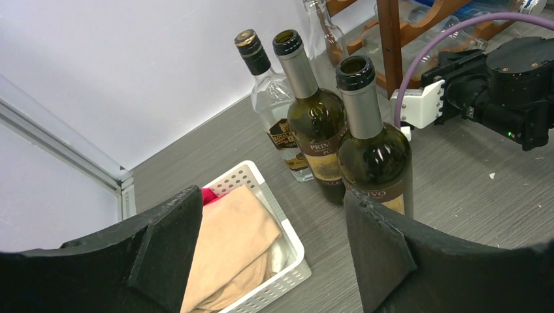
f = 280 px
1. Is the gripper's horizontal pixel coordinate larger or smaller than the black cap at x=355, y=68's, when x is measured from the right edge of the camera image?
larger
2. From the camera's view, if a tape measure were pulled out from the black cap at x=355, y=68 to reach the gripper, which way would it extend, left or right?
left
